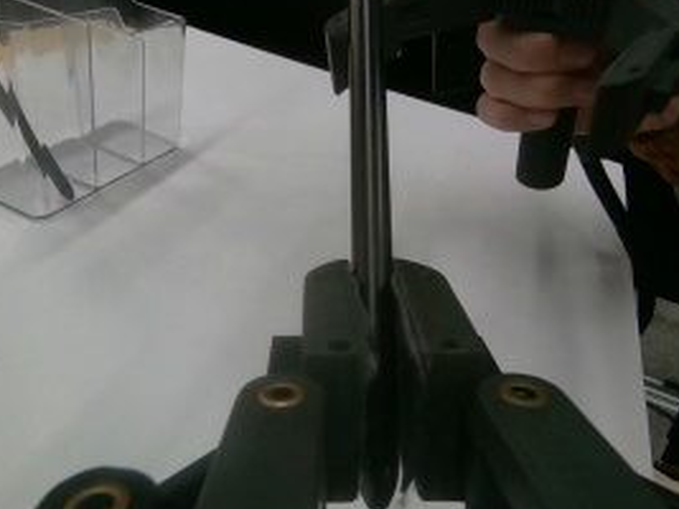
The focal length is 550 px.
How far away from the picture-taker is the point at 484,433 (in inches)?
2.68

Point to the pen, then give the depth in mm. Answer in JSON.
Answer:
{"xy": [367, 131], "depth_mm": 112}

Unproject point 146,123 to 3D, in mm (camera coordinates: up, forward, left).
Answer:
(80, 335, 118)

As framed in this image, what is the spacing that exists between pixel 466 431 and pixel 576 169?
0.48 metres

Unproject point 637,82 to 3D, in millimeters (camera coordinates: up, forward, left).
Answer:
(43, 141, -74)

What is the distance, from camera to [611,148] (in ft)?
0.50

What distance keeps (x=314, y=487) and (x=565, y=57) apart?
217 mm

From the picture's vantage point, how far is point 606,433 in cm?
24.8

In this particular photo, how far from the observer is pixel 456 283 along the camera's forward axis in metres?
0.32

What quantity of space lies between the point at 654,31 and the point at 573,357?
0.18 m

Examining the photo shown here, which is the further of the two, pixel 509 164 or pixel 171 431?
pixel 509 164

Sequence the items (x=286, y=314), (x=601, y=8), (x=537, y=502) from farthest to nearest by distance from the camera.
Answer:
1. (x=286, y=314)
2. (x=601, y=8)
3. (x=537, y=502)

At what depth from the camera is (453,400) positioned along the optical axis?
7.8 cm

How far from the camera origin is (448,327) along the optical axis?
8.5 centimetres

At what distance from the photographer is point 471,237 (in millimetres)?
366

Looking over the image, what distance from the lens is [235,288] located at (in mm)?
275

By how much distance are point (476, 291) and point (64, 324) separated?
0.704 ft

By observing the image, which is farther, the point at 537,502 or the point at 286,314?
the point at 286,314
